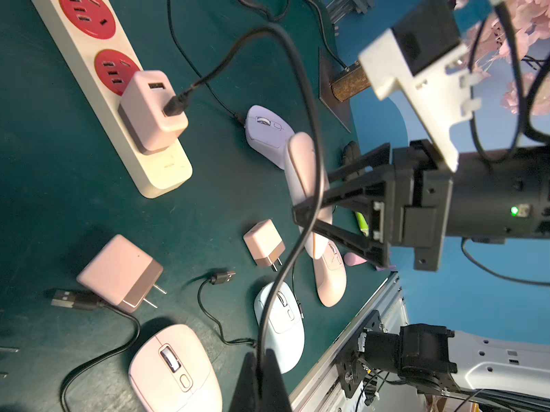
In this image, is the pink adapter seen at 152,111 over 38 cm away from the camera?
no
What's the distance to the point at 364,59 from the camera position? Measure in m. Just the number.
0.147
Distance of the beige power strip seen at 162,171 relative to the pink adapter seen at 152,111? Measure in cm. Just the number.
5.4
